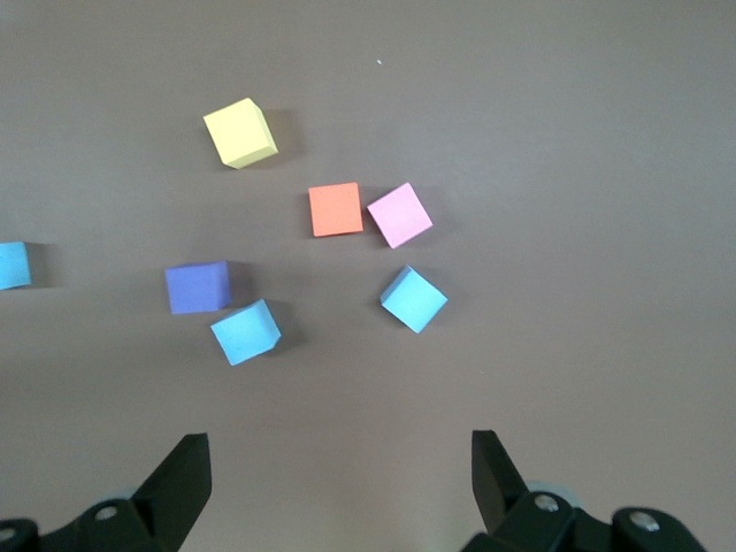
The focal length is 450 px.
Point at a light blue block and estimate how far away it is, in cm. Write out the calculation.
Pixel: (14, 255)
Endpoints: (15, 242), (15, 286)
Apparent size = 286 − 242 = 44 px
Actual size ≈ 6.0 cm
Distance from the camera = focal length × actual size ÷ apparent size = 450 × 6.0 ÷ 44 = 61.4 cm
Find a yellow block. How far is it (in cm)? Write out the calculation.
Pixel: (238, 129)
Endpoints: (229, 106), (253, 162)
Apparent size = √((253 − 229)² + (162 − 106)²) = 61 px
Actual size ≈ 7.1 cm
Distance from the camera = focal length × actual size ÷ apparent size = 450 × 7.1 ÷ 61 = 52.4 cm
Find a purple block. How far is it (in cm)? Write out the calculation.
Pixel: (198, 286)
Endpoints: (168, 291), (229, 284)
Apparent size = √((229 − 168)² + (291 − 284)²) = 61 px
Actual size ≈ 7.4 cm
Distance from the camera = focal length × actual size ÷ apparent size = 450 × 7.4 ÷ 61 = 54.6 cm
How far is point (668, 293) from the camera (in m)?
0.629
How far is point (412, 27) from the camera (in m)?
0.574
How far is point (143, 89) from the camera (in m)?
0.584
